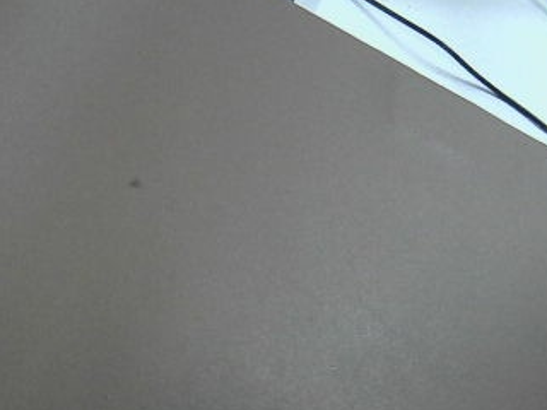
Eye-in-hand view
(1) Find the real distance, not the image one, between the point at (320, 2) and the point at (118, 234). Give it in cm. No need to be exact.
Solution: The point at (320, 2) and the point at (118, 234) are 32 cm apart.
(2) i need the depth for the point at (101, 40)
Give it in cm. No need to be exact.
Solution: In camera coordinates, the point at (101, 40) has a depth of 28 cm.
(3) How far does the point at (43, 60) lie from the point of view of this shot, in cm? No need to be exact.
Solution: The distance between the lens and the point at (43, 60) is 26 cm.
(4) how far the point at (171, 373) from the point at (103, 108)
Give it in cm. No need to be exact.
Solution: As the crow flies, the point at (171, 373) to the point at (103, 108) is 9 cm.
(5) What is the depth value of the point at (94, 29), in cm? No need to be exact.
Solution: The depth at the point at (94, 29) is 28 cm.
